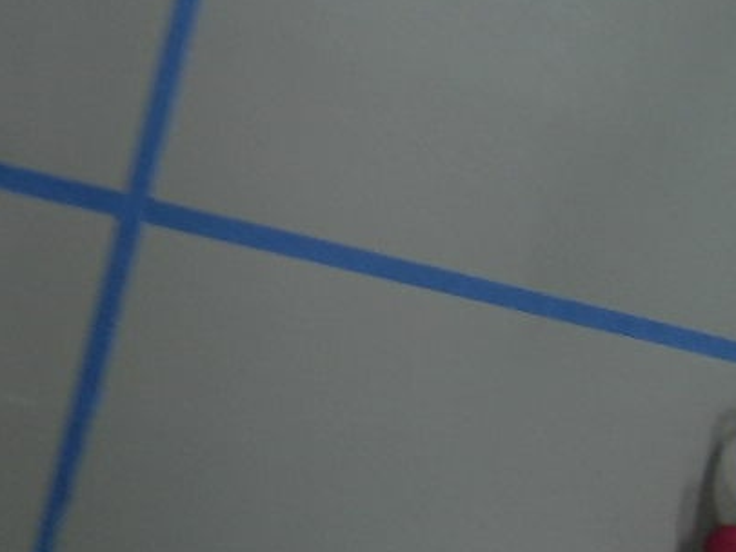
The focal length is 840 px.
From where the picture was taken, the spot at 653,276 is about 15.6 inches away.
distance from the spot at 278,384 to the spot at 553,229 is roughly 5.5 inches
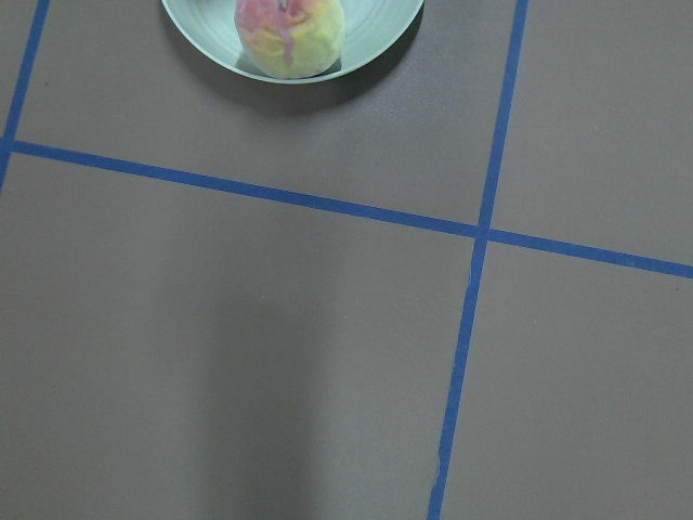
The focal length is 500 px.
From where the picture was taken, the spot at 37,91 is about 16.7 inches away.
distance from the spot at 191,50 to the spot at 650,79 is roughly 15.4 inches
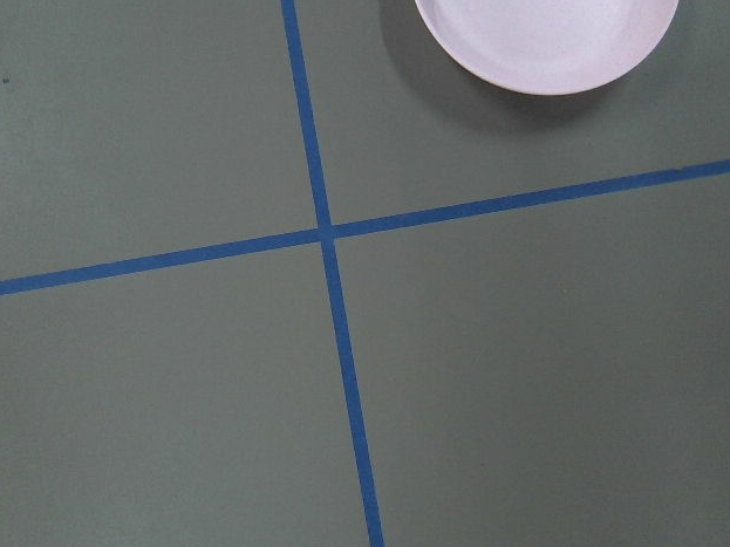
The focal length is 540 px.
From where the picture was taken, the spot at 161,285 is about 15.8 inches away.
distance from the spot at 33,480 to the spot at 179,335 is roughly 5.8 inches
